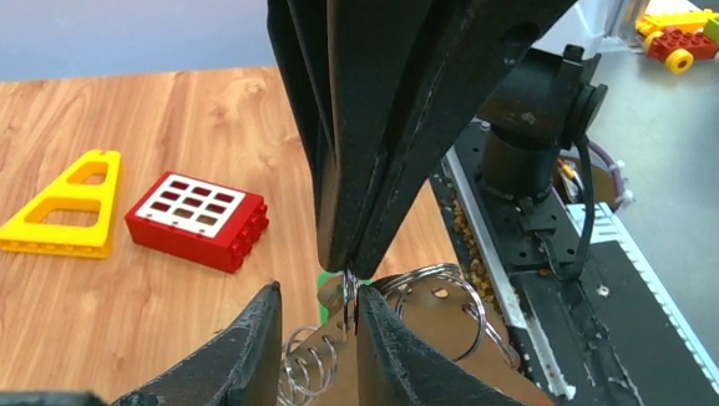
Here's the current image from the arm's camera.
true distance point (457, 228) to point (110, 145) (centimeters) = 36.0
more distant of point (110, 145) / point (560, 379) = point (110, 145)
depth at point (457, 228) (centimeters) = 48.6
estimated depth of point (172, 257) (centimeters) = 43.6
